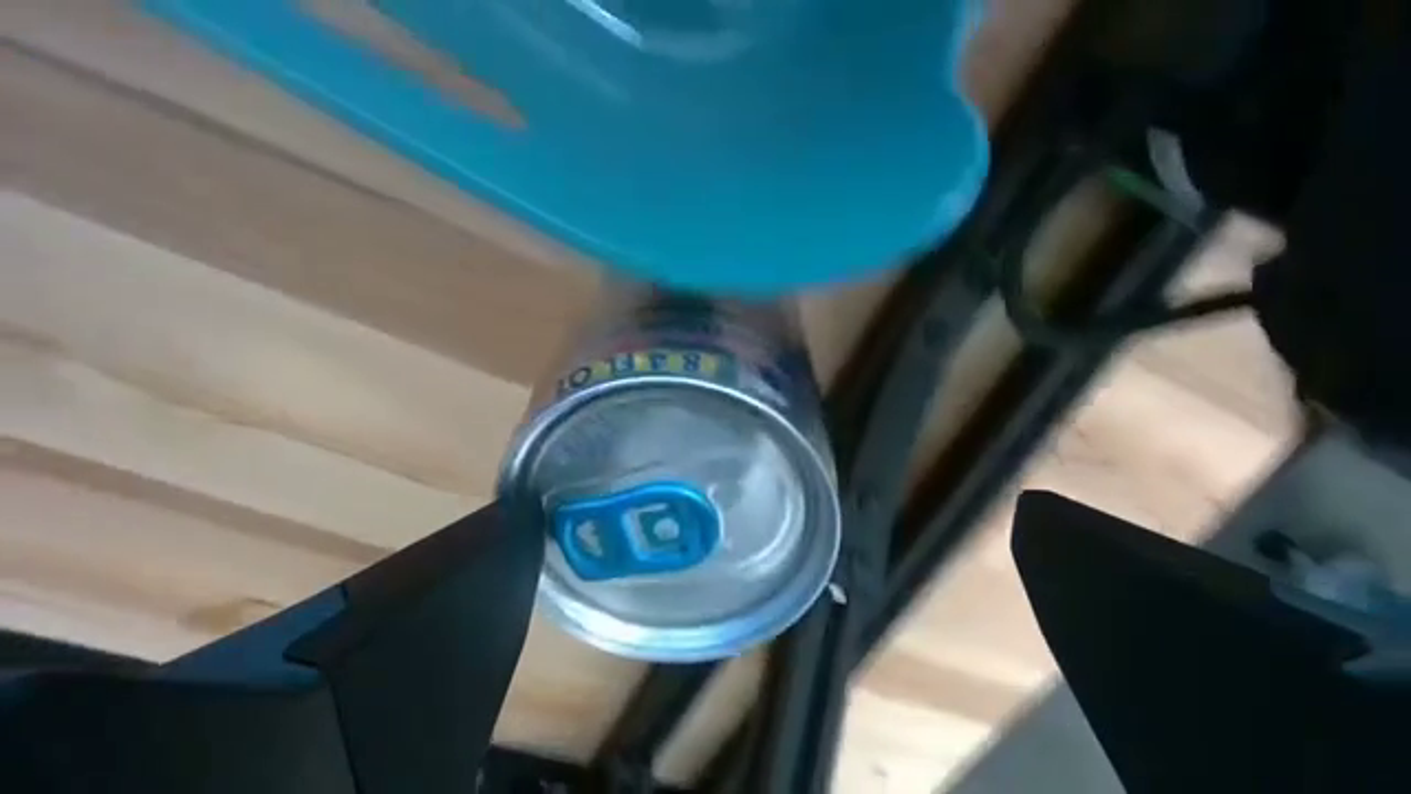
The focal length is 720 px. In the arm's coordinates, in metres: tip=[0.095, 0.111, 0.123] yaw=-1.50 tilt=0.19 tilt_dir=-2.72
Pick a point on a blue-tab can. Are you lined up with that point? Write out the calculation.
Blue-tab can: at (669, 514)
Where the gripper would land: (786, 510)
Gap right in the picture: about -0.019 m
Gap up in the picture: about 0.003 m
Picture right, in the arm's axes = (cos(yaw), sin(yaw)) = (cos(-1.50), sin(-1.50)) = (0.071, -0.997)
Picture up, in the arm's axes = (-sin(yaw), cos(yaw)) = (0.997, 0.071)
Move = gap right * picture right + gap up * picture up = -0.019 * (0.071, -0.997) + 0.003 * (0.997, 0.071) = (0.002, 0.019) m
Target = tip + move = (0.095, 0.111) + (0.002, 0.019) = (0.097, 0.130) m
Length of the move = sqrt(0.002^2 + 0.019^2) = 0.019 m
Lined up (within 0.02 m)? 0.019 < 0.02, so yes
